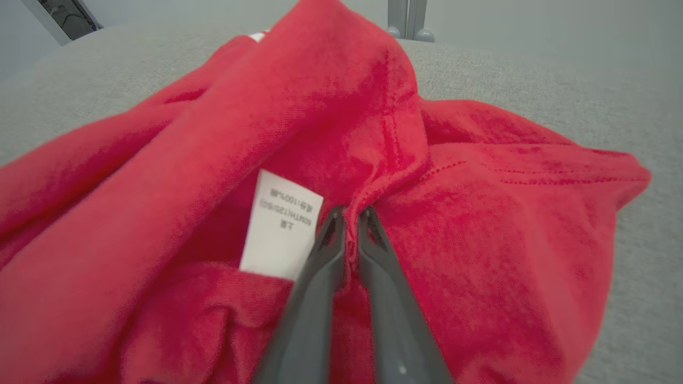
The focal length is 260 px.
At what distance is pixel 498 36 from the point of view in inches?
18.34

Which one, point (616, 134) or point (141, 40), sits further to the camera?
point (141, 40)

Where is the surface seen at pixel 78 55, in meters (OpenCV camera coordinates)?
(-0.355, -0.184, 0.336)

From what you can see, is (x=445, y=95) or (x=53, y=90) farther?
(x=53, y=90)

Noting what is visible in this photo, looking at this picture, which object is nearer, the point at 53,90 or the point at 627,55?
the point at 53,90

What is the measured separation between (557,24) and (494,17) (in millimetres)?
100

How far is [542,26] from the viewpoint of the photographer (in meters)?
0.430

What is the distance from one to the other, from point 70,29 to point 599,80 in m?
1.308

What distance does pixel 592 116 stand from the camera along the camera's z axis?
0.599 ft

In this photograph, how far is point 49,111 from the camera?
0.244 m

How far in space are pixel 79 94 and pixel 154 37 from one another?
13.6cm

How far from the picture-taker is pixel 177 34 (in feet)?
1.085

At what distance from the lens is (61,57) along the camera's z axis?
348mm

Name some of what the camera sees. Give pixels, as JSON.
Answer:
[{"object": "white care label", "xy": [282, 224]}, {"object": "garment", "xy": [453, 224]}]

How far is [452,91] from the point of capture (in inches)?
8.19

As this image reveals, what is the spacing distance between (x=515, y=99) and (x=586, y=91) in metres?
0.067

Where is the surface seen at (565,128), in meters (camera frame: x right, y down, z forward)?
(0.153, -0.043, 0.174)

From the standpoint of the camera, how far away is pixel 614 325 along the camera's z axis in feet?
0.331
